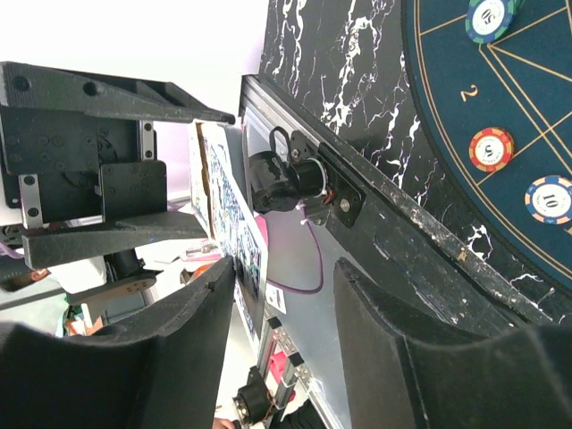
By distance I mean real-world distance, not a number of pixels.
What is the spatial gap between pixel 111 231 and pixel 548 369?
0.759 ft

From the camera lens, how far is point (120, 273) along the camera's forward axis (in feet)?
1.74

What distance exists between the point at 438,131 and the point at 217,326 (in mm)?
349

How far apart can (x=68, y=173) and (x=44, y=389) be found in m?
0.22

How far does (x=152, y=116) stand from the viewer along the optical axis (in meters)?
0.20

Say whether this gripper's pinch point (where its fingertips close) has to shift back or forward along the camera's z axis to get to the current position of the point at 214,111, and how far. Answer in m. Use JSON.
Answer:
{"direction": "forward", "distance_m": 0.065}

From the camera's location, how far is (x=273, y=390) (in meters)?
1.00

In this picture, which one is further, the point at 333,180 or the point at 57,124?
the point at 333,180

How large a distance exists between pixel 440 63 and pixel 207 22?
1.494 feet

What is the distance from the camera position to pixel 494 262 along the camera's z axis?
35.9cm

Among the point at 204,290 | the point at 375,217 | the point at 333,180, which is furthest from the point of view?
the point at 333,180

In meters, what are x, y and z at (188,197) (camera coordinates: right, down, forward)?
(-0.242, -0.050, 0.864)

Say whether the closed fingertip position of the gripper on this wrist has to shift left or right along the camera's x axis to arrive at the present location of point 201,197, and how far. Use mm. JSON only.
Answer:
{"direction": "left", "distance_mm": 50}

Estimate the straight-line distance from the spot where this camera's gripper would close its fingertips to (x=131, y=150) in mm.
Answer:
161

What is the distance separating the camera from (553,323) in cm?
32.3

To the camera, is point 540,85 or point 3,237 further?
point 3,237

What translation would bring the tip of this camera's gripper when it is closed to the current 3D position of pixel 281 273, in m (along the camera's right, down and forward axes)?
(-0.011, 0.109, 0.672)

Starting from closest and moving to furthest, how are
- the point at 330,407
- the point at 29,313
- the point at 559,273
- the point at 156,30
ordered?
the point at 559,273, the point at 156,30, the point at 330,407, the point at 29,313

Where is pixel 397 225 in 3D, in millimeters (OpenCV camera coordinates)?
(149, 10, 472)

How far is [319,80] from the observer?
53.6cm

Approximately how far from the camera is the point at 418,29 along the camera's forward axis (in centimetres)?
36.7

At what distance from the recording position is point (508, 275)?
349mm

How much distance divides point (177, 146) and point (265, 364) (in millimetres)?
656

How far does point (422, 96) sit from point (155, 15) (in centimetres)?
47.2

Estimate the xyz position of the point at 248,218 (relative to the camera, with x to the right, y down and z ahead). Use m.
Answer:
(-0.013, 0.000, 0.126)

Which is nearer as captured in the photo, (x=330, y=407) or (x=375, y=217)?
(x=375, y=217)

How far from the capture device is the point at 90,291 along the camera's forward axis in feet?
1.67
